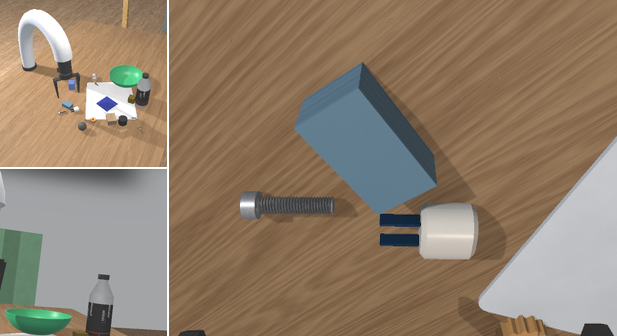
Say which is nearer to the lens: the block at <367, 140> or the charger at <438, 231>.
When the block at <367, 140> and the charger at <438, 231> are compared by distance to the camera, the closer is the block.
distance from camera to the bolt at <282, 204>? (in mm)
The distance between the lens and the bolt at <282, 204> is 192 mm.
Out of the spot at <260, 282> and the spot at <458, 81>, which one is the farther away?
Comparing how far the spot at <260, 282> and the spot at <458, 81> are from the camera, the farther is the spot at <260, 282>.
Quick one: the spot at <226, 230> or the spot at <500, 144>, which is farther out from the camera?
Comparing the spot at <226, 230> and the spot at <500, 144>, the more distant object is the spot at <226, 230>.
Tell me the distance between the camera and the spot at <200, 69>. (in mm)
Looking through the camera, the spot at <200, 69> is about 161 mm away.
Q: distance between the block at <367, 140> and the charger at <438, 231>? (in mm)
The straight-line distance between the block at <367, 140> and the charger at <438, 231> is 55 mm.
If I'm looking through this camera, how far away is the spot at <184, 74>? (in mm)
The depth of the spot at <184, 74> is 162 mm.
